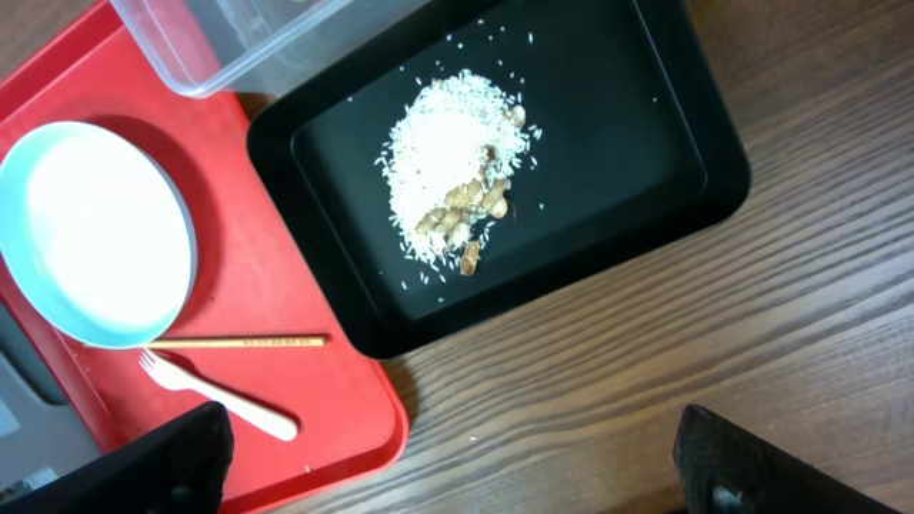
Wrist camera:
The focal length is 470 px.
Question: what sideways move puts the gripper in line with the round plate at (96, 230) in inches? Answer in JSON. Positive means right.
Answer: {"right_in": -11.9}

Question: Forward distance along the approach axis, fingertips to the black tray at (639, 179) in inches? Answer in JSON.
Answer: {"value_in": 8.7}

Question: how far sideways is the white fork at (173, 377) from the tool tip
I need it in inches. Answer in JSON. Count right as positive.
Answer: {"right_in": -9.7}

Question: What's the forward offset of the white fork from the fingertips along the tool axis in inches? Answer in JSON.
Answer: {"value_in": 9.9}

